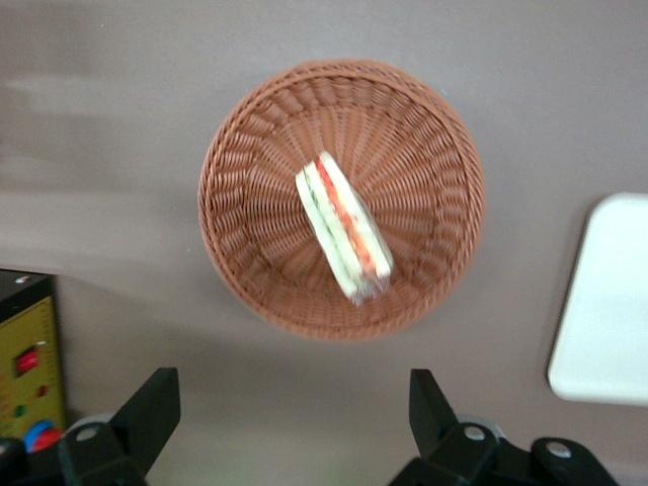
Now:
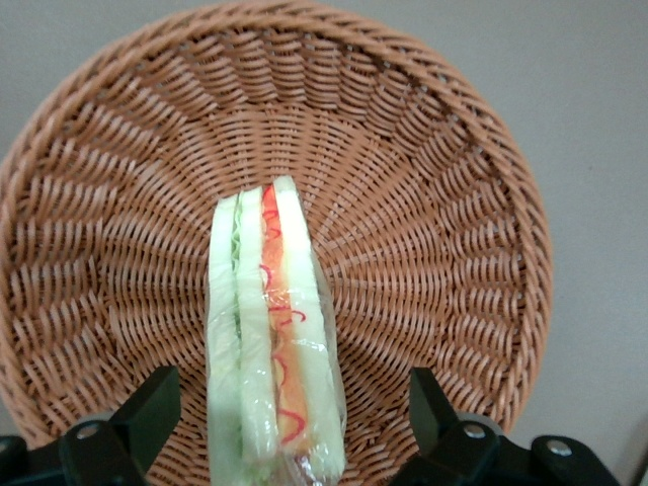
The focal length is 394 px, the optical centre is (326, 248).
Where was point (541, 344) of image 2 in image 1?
[481, 192]
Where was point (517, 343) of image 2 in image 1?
[470, 195]
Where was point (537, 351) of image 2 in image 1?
[480, 196]
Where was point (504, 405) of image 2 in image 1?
[470, 228]
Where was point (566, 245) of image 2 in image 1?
[499, 125]
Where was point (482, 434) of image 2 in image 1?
on the gripper
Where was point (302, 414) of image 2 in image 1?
[367, 256]
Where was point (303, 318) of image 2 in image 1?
[356, 219]
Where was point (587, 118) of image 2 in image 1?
[491, 40]
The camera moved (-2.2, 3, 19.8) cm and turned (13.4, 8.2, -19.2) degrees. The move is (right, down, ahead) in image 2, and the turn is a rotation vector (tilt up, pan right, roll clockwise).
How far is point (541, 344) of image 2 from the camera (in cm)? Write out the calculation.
In image 1: (481, 192)
Lens distortion: small
With the camera's turn undone = (481, 192) rotated by (-13.4, -8.2, 19.2) degrees = (415, 327)
Disparity in x = 415 - 541 = -126 px
Pixels from centre = 415 - 326 = 89 px
Depth = (focal length × move right - pixels from centre × move ahead) / disparity = (394 × (-2.2) - 89 × 19.8) / (-126) = (-866.8 - 1762.2) / (-126) = -2629 / (-126) = 20.9 cm
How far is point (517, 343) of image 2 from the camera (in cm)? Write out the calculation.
In image 1: (470, 195)
Lens distortion: small
With the camera's turn undone = (470, 195) rotated by (-13.4, -8.2, 19.2) degrees = (404, 326)
Disparity in x = 404 - 517 = -113 px
Pixels from centre = 404 - 326 = 78 px
Depth = (focal length × move right - pixels from centre × move ahead) / disparity = (394 × (-2.2) - 78 × 19.8) / (-113) = (-866.8 - 1544.4) / (-113) = -2411.2 / (-113) = 21.3 cm
